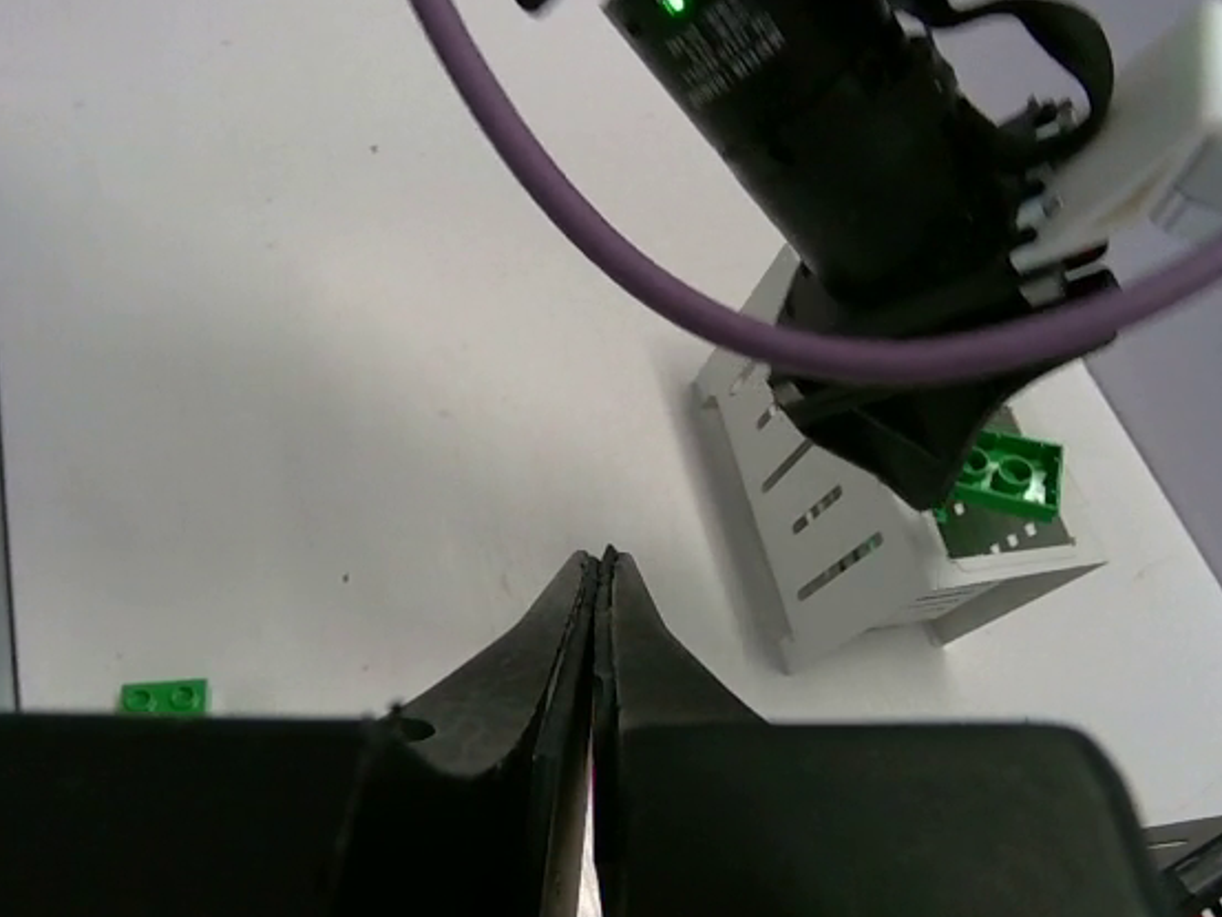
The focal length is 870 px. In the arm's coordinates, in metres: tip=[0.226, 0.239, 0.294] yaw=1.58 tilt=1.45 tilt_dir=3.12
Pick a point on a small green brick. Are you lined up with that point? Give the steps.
Small green brick: at (142, 697)
Where the gripper would land if lowered straight down: (416, 836)
Offset right in the picture ≈ -0.119 m
Offset up in the picture ≈ 0.042 m
Picture right, in the arm's axes = (cos(yaw), sin(yaw)) = (cos(1.58), sin(1.58)) = (-0.009, 1.000)
Picture up, in the arm's axes = (-sin(yaw), cos(yaw)) = (-1.000, -0.009)
Move = offset right × picture right + offset up × picture up = -0.119 × (-0.009, 1.000) + 0.042 × (-1.000, -0.009) = (-0.041, -0.119) m
New position = tip + move = (0.226, 0.239) + (-0.041, -0.119) = (0.185, 0.120) m
Length of the move = √((-0.041)² + (-0.119)²) = 0.126 m
Lined up (within 0.02 m)? 0.126 ≥ 0.02, so no
